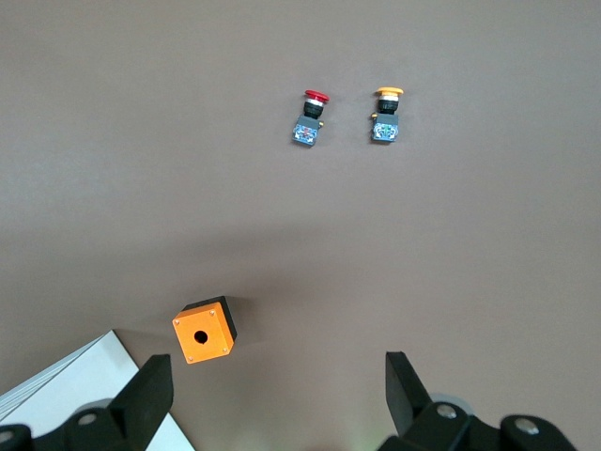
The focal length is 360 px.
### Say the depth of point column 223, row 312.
I'd estimate 23.2 in.

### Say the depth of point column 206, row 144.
I'd estimate 22.8 in.

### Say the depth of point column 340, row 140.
I'd estimate 22.5 in.

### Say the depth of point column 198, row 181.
I'd estimate 23.3 in.

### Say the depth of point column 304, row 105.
I'd estimate 21.4 in.

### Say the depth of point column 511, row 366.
I'd estimate 24.5 in.

